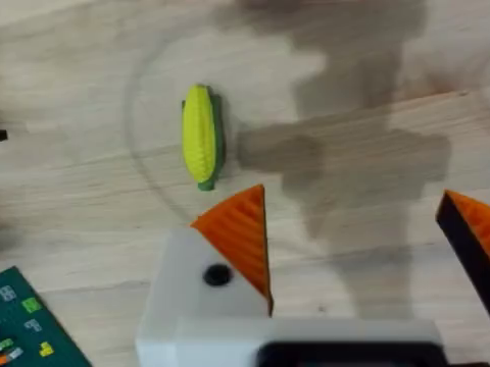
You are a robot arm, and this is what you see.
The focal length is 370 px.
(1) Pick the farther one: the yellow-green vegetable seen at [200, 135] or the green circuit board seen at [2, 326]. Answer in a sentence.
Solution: Comparing the yellow-green vegetable seen at [200, 135] with the green circuit board seen at [2, 326], the object at greater depth is the green circuit board.
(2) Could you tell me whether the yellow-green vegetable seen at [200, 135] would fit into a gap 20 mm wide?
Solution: nope
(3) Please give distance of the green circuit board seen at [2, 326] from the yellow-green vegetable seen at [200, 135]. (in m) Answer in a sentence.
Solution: From the green circuit board seen at [2, 326] to the yellow-green vegetable seen at [200, 135] it is 0.352 m.
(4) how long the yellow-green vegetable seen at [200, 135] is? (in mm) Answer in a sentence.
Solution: At full length, the yellow-green vegetable seen at [200, 135] measures close to 93 mm.
